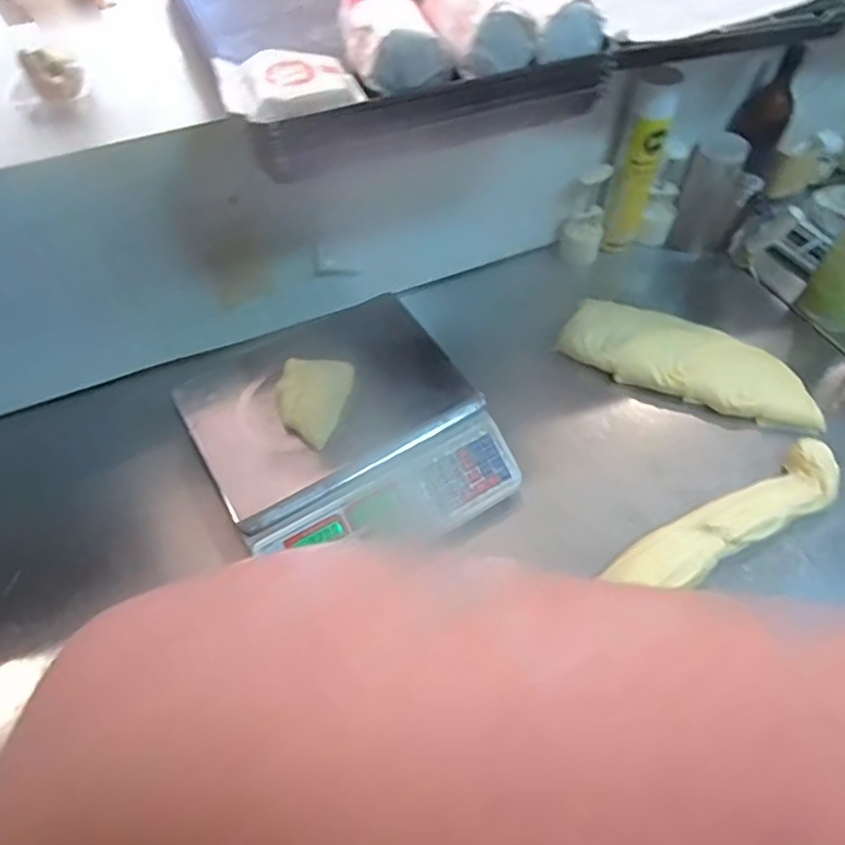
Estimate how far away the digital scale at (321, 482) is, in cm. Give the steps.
Edge pixels: (232, 522), (480, 393)
True size ≈ 36.8 cm
Apparent size = √((480 - 232)² + (522 - 393)²) = 280 px
Focal length ≈ 640 px
Distance = focal length × true size / apparent size = 640 × 36.8 / 280 = 84.1 cm
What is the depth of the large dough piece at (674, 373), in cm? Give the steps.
Edge pixels: (557, 337), (824, 420)
True size ≈ 43.1 cm
Apparent size = √((824 - 557)² + (420 - 337)²) = 280 px
Distance = focal length × true size / apparent size = 640 × 43.1 / 280 = 98.5 cm
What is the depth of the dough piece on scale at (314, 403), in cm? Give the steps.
Edge pixels: (316, 359), (316, 451)
True size ≈ 11.6 cm
Apparent size = 451 - 359 = 92 px
Distance = focal length × true size / apparent size = 640 × 11.6 / 92 = 80.7 cm
